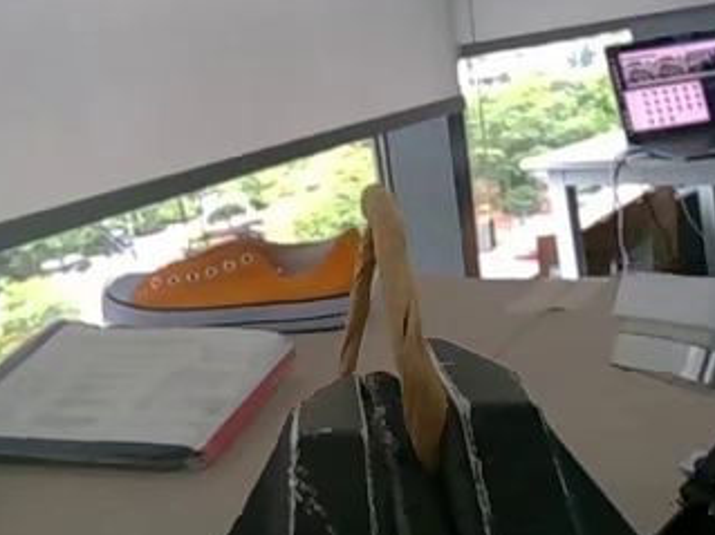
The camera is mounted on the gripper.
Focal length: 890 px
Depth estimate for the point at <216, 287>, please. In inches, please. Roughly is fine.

32 in

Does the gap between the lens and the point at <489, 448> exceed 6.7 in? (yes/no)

no

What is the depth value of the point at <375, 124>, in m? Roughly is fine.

1.28 m

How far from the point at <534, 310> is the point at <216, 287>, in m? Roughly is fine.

0.29 m

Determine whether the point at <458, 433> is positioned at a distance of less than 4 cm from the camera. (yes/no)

no

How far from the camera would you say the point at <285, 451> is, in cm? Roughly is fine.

7 cm

